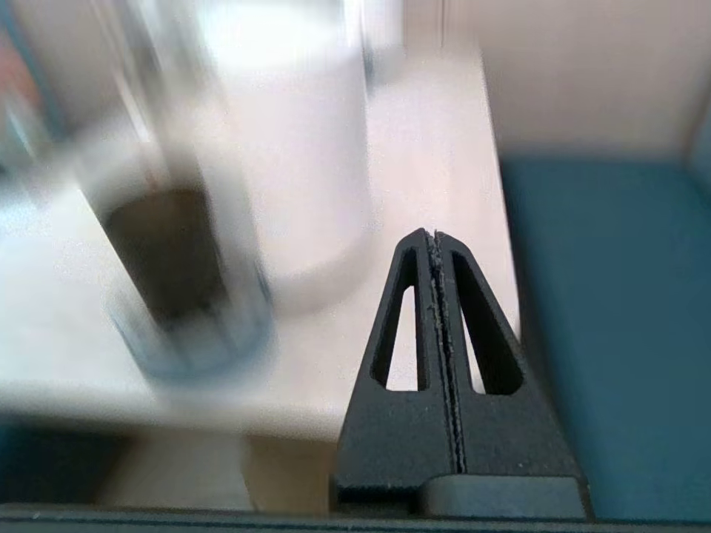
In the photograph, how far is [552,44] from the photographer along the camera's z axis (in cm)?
115.9

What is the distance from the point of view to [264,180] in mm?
388

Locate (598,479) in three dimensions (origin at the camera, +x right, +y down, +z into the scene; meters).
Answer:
(0.303, 0.266, 0.572)

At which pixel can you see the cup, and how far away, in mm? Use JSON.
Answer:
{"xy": [167, 251], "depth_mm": 329}

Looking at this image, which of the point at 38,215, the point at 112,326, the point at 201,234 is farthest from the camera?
the point at 38,215

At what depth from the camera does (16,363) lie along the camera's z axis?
0.426 m

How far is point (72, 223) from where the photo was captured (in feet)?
1.992

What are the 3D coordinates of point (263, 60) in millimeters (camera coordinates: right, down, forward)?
(-64, -144, 337)

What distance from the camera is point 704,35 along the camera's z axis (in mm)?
1044

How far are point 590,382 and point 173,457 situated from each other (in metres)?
0.975

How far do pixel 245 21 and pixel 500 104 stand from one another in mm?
1109

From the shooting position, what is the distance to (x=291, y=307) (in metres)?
0.452

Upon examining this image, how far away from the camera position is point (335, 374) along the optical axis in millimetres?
382

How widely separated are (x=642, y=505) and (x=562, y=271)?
423 millimetres

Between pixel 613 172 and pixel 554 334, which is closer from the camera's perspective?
pixel 554 334

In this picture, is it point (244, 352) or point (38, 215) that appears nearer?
point (244, 352)

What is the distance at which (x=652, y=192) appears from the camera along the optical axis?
102.5cm

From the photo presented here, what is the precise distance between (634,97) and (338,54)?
3.645 feet
